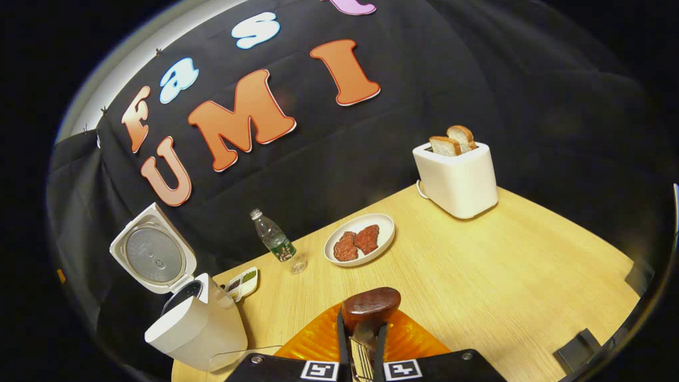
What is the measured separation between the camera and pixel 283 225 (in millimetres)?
800

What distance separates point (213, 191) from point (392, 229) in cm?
68.6

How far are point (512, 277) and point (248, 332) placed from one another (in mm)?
583

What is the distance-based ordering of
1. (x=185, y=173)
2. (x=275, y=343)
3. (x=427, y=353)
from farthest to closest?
(x=185, y=173), (x=275, y=343), (x=427, y=353)

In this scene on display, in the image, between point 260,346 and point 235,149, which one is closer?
point 260,346

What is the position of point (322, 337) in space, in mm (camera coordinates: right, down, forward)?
(-11, 84, 85)

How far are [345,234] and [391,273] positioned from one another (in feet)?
0.776

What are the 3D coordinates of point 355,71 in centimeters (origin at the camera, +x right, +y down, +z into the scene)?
(4.2, -46.8, 62.9)

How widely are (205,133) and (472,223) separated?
0.905m

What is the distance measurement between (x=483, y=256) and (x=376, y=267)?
8.95 inches

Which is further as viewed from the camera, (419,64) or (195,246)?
(195,246)

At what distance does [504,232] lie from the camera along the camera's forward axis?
1.030 ft

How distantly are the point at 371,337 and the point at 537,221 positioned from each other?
413mm

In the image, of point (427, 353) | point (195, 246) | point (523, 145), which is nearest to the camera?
point (427, 353)

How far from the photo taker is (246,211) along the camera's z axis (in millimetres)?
776

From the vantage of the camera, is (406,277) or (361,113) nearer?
(406,277)

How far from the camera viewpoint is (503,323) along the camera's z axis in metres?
0.165

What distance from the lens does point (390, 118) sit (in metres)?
0.686

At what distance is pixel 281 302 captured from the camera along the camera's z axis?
1.502 feet

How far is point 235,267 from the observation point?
0.810 m

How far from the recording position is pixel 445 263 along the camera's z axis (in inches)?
13.25

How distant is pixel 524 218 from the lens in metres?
0.309

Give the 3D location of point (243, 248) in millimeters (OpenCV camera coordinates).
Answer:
(-417, 268, 824)
